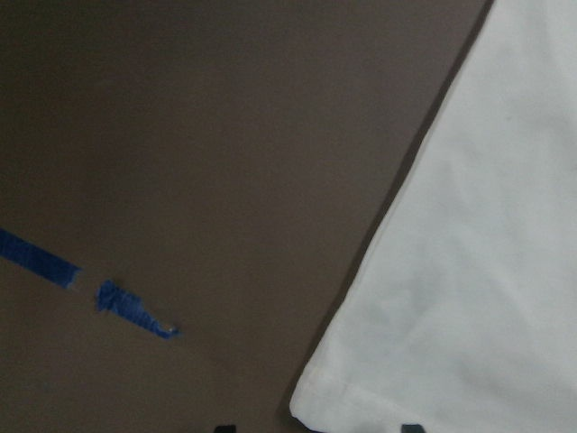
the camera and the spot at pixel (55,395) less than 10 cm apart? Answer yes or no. no
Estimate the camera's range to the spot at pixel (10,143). 17.5 cm
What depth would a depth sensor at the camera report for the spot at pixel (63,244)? 17.3 cm
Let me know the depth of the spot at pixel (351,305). 17.0 cm
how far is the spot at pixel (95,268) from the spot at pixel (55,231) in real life 2.3 cm
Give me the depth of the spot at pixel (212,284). 17.1 cm
